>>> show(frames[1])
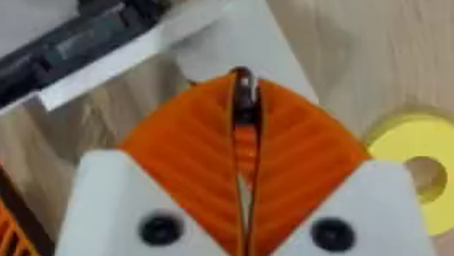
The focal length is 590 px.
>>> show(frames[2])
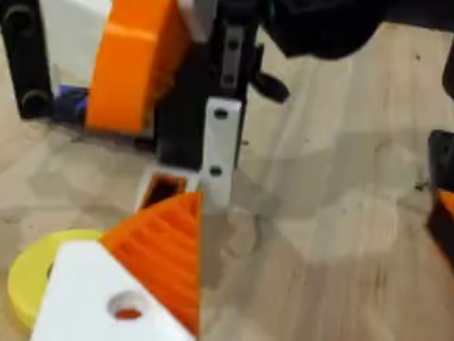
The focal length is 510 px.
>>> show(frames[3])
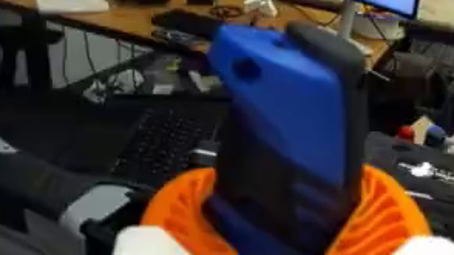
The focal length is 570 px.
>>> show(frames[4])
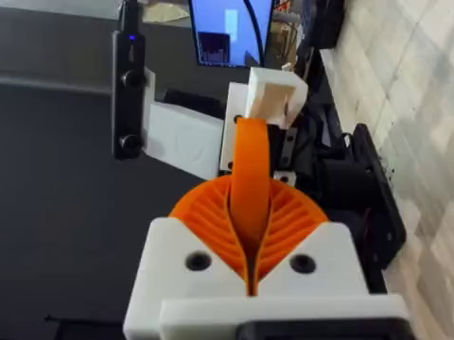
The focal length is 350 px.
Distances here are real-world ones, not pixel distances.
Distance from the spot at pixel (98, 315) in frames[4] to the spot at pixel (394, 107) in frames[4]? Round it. ~190 cm.
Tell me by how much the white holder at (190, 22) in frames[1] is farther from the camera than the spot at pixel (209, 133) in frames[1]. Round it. ~3 cm.
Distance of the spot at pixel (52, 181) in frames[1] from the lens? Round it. ~43 cm.
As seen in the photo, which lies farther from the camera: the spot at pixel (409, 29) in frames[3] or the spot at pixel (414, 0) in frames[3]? The spot at pixel (409, 29) in frames[3].
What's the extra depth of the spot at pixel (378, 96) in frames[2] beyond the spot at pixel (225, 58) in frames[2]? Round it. ~41 cm.
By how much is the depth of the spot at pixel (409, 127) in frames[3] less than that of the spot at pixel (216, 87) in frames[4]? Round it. 225 cm.
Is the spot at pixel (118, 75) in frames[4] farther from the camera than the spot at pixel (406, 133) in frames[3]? Nope.
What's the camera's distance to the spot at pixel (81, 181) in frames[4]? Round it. ~249 cm.
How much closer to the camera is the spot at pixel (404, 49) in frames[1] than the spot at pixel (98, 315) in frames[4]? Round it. 146 cm.
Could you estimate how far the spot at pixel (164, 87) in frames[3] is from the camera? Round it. ~301 cm.
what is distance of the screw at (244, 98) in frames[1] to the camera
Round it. ~18 cm.
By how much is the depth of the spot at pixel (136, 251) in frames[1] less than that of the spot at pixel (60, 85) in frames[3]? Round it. 273 cm.
